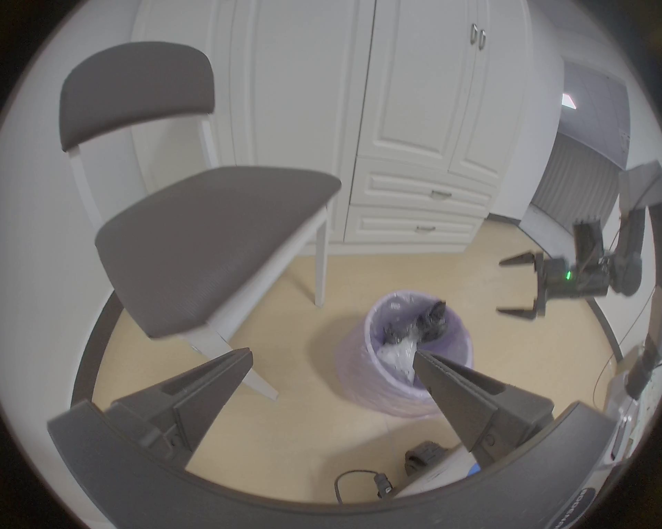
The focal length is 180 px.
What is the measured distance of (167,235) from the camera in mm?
151

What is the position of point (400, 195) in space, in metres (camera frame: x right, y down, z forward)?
(0.275, -0.278, 0.653)

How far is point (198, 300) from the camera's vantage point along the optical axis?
10.5cm

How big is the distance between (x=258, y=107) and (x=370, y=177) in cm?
43.3

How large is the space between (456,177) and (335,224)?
1.841 ft

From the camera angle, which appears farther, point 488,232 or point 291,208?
point 488,232

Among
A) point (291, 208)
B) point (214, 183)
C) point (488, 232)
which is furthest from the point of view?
point (488, 232)

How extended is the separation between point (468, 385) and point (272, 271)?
222 millimetres

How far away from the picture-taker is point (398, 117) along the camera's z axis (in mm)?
458

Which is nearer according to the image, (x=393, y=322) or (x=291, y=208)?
(x=291, y=208)

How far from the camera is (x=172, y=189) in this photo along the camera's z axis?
0.876 feet

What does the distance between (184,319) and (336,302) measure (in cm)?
56.9

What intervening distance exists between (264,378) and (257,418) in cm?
11.3

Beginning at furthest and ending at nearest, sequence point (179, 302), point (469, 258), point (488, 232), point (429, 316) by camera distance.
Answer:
point (488, 232) → point (469, 258) → point (429, 316) → point (179, 302)

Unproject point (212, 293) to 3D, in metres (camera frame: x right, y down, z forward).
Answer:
(-0.084, 0.020, 0.114)

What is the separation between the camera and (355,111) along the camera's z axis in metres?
0.44

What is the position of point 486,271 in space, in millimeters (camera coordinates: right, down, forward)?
(931, 33, 854)

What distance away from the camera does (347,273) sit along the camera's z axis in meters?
0.76

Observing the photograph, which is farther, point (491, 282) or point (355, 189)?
point (491, 282)

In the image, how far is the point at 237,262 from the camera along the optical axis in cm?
13.7

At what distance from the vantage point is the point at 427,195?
25.97 inches

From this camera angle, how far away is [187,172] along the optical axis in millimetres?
463

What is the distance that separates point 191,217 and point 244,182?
0.14m
